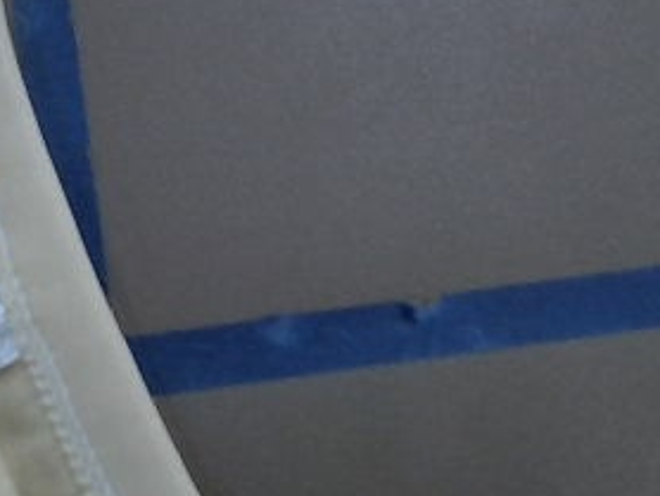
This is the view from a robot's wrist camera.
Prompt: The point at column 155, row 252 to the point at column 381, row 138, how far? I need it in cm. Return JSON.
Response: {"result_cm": 4.2}

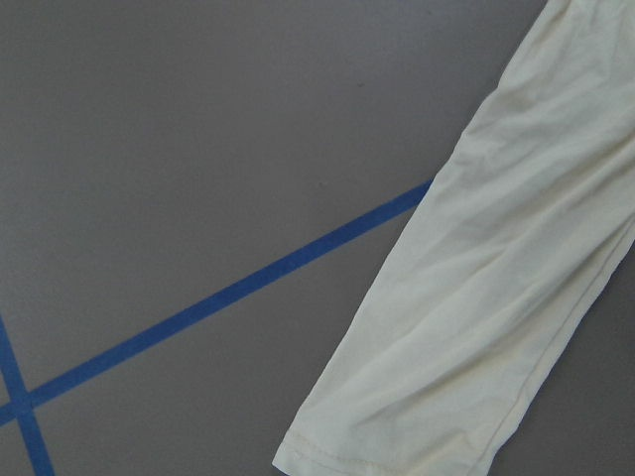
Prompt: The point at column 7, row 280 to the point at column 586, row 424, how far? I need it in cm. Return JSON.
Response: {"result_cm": 33.3}

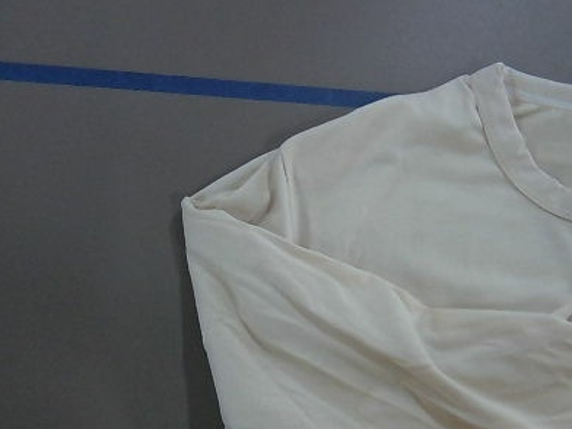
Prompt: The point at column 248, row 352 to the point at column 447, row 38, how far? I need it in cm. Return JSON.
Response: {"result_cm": 21.1}

